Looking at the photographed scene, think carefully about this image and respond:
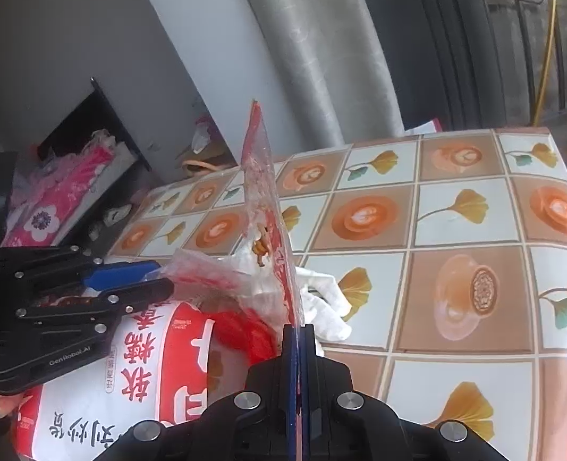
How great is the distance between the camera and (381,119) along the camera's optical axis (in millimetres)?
763

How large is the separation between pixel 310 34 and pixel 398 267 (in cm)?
65.0

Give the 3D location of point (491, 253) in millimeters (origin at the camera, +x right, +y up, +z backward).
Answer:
(166, -15, -226)

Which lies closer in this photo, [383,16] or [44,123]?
[383,16]

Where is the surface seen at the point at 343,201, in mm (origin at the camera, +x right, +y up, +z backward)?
(67, 33, -369)

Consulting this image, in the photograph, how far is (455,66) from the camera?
0.661 meters

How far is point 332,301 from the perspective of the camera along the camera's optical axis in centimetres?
25.3

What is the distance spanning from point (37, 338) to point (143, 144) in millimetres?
2270

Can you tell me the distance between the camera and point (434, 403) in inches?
6.47

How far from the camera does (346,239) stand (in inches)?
12.47

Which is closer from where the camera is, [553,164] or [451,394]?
[451,394]

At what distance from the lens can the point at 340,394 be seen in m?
0.079

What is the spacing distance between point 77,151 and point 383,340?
2.784 meters

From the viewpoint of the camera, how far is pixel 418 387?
0.177 m

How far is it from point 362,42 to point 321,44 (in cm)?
9.8

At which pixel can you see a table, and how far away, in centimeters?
[496, 290], 20.1 centimeters

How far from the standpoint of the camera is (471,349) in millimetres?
179

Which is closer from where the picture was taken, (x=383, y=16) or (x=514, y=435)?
(x=514, y=435)
